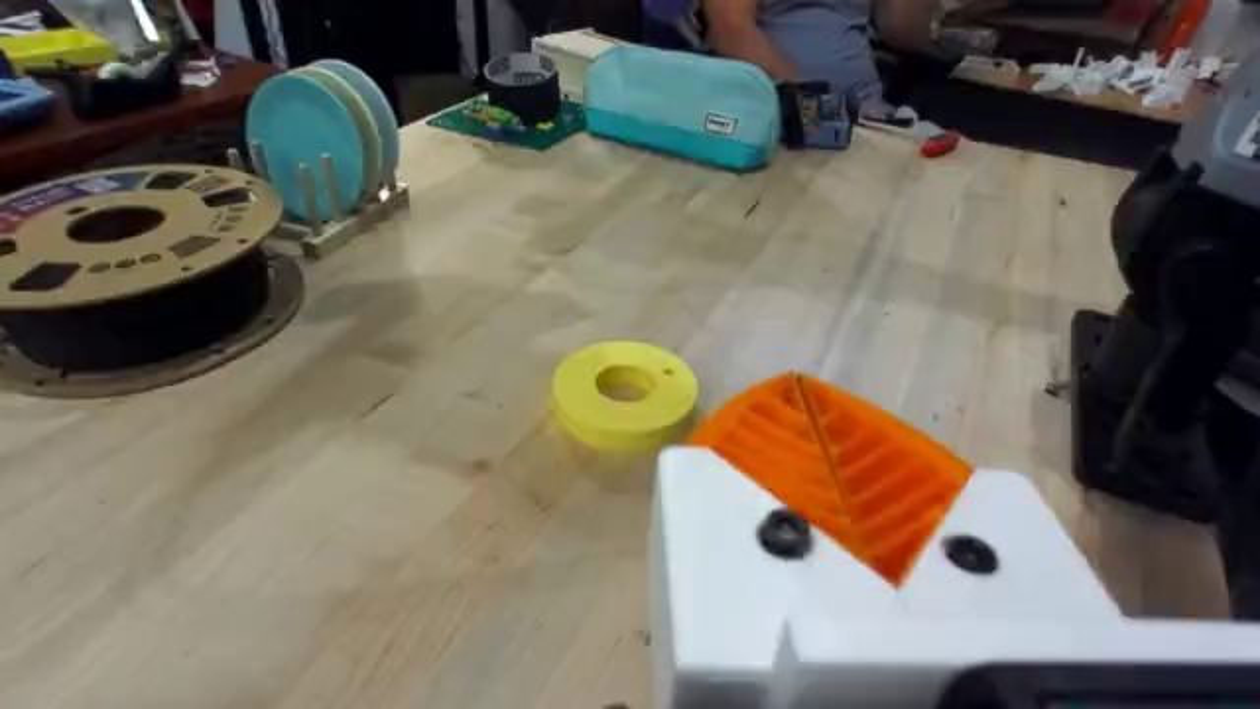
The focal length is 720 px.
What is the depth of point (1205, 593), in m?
0.348
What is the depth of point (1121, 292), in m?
0.585
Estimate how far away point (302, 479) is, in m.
0.381
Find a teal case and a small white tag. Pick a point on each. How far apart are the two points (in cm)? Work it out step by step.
Teal case: pixel (684, 105), depth ~ 76.1 cm
Small white tag: pixel (719, 125), depth ~ 74.8 cm
Gap in the image plane ~ 4.4 cm
Depth gap = 76.1 - 74.8 = 1.3 cm
Total distance = sqrt(gap in the image plane**2 + depth gap**2) = sqrt(4.4**2 + 1.3**2) = 4.6 cm
